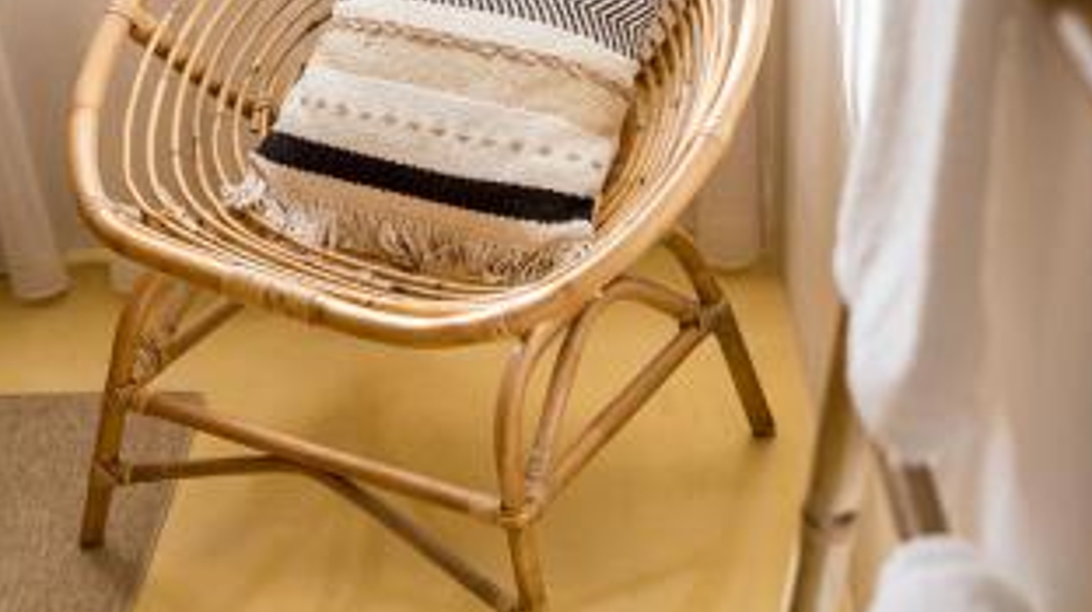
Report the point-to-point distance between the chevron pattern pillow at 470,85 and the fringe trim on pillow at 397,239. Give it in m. Approx. 0.17 metres
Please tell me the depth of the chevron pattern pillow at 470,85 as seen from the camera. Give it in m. Approx. 2.63 metres
